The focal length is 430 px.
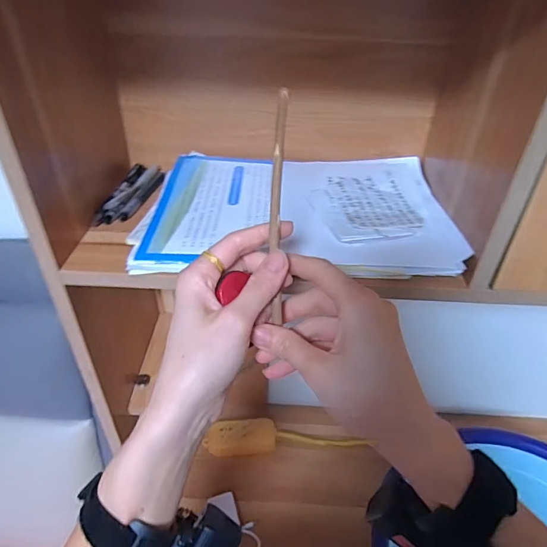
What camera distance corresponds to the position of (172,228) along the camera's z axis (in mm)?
420

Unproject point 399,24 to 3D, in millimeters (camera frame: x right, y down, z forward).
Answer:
(139, -275, 474)

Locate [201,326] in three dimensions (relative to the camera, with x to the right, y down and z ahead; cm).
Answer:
(-4.4, 3.2, 26.2)

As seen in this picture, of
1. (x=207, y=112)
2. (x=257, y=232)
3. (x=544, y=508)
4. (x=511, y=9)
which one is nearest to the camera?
(x=257, y=232)

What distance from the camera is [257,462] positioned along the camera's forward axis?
2.610ft

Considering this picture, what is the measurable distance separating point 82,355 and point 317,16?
449mm

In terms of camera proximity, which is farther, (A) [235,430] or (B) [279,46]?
(A) [235,430]

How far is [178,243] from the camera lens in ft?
1.32

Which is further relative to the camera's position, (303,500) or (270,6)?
(303,500)

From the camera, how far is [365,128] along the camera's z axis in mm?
543

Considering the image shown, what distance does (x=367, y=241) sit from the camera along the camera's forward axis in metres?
0.40

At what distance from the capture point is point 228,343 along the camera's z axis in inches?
10.00

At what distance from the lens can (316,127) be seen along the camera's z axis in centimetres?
54.7

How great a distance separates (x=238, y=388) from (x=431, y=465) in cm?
64.6

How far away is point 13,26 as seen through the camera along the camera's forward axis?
31.2 centimetres

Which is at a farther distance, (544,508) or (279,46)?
(544,508)

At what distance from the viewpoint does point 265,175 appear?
505 millimetres

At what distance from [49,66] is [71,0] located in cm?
7.4

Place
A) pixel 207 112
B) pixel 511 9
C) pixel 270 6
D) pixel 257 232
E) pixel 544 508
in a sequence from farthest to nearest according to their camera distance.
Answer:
pixel 544 508 > pixel 207 112 > pixel 270 6 > pixel 511 9 > pixel 257 232

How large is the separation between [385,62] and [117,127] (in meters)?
0.33

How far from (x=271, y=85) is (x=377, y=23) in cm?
13.5

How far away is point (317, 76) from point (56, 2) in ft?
0.93

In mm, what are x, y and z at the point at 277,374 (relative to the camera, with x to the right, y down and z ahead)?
(3, 71, 303)
